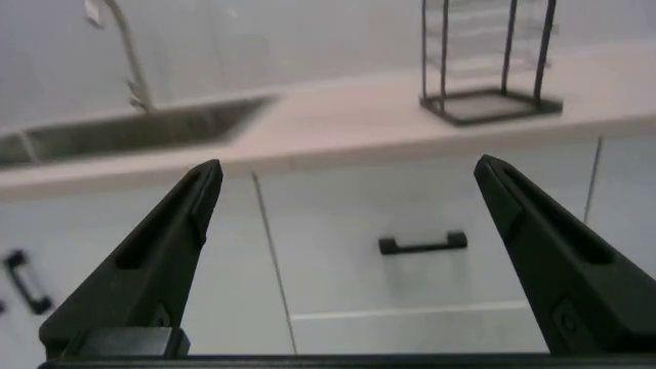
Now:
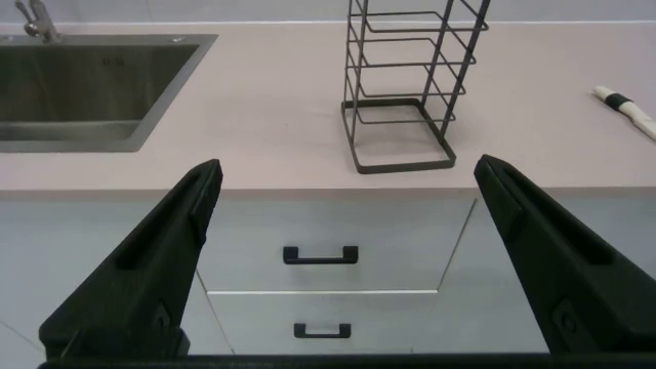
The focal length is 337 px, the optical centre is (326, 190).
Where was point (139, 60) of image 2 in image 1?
[216, 121]
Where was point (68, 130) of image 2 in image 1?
hidden
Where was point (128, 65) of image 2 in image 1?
[207, 126]
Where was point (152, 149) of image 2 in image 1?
[240, 139]
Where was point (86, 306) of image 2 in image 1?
on the gripper
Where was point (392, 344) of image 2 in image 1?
out of view
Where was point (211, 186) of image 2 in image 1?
on the gripper
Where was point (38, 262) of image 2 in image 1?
hidden
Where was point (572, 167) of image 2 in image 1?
out of view
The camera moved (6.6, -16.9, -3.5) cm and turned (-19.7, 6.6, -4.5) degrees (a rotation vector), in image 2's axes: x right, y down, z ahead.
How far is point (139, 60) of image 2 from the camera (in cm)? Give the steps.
Same point in image 1: (216, 121)
Lens distortion: small
With the camera's turn undone = (216, 121) rotated by (19.7, -6.6, 4.5) degrees = (162, -35)
Shift in y = -35 - 60 = -95 px
Pixels from centre = -35 - 190 = -225 px
Depth = (focal length * move down - pixels from centre * move ahead) / shift = (337 * (-16.9) - (-225) * (-3.5)) / (-95) = (-5695.3 - 787.5) / (-95) = -6482.8 / (-95) = 68.2 cm
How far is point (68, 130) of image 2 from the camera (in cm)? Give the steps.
Same point in image 1: hidden, so can't triangulate
Depth by eye: about 73.7 cm
